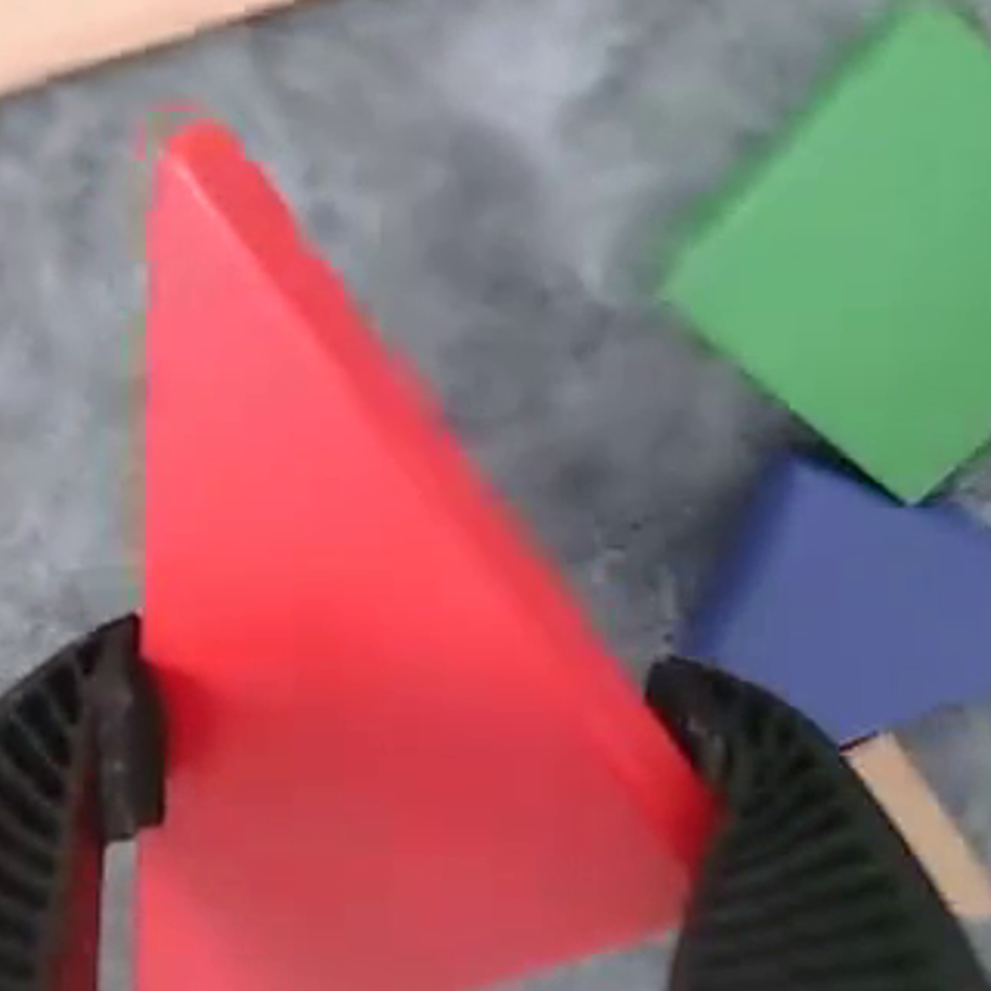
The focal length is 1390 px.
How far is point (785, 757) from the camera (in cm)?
11.1
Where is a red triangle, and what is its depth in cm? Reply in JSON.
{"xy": [345, 648], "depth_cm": 10.8}
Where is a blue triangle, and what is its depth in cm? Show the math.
Pixel: (902, 599)
Opposite edges: (899, 726), (969, 511)
Apparent span = √((969 - 899)² + (726 - 511)²) = 226 px
True span ≈ 2.6 cm
Distance = focal length × true span / apparent span = 1390 × 2.6 / 226 = 16.0 cm
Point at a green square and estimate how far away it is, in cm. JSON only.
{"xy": [933, 252], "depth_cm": 13.3}
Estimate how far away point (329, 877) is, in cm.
12.3
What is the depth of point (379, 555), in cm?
10.3
